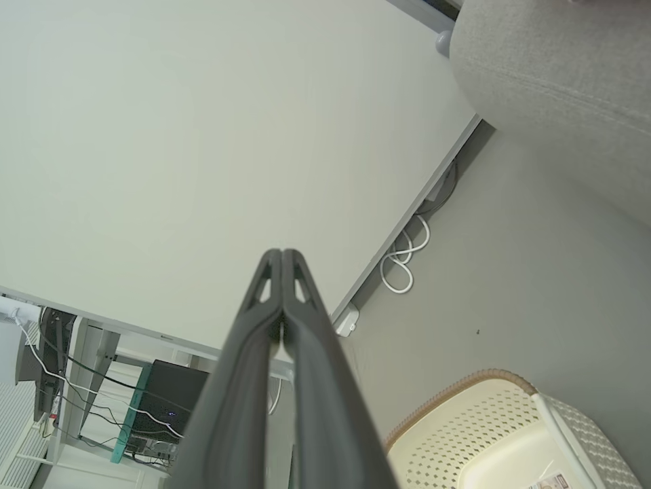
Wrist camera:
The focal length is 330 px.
What's the distance from my viewpoint to the basket near x=498, y=434?
A. 29.1 centimeters B. 84.9 centimeters C. 145.2 centimeters D. 49.7 centimeters
D. 49.7 centimeters
Does the spot at x=336, y=113 appear deeper in the image than the spot at x=121, y=327?
A. Yes B. No
B. No
Which is nearer in depth, the spot at x=245, y=250 or the spot at x=347, y=125?
A. the spot at x=245, y=250 B. the spot at x=347, y=125
B. the spot at x=347, y=125
